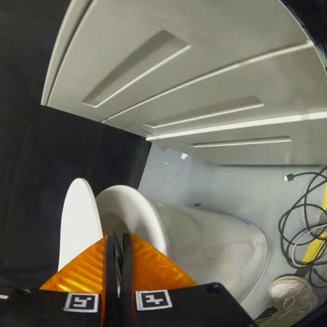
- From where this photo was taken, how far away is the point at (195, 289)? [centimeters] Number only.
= 7.7
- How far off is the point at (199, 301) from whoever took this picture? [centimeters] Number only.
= 6.8
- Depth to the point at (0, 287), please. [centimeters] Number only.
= 72.4
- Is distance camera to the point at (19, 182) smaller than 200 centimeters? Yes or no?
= yes
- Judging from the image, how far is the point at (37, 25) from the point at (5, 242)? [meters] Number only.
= 1.403
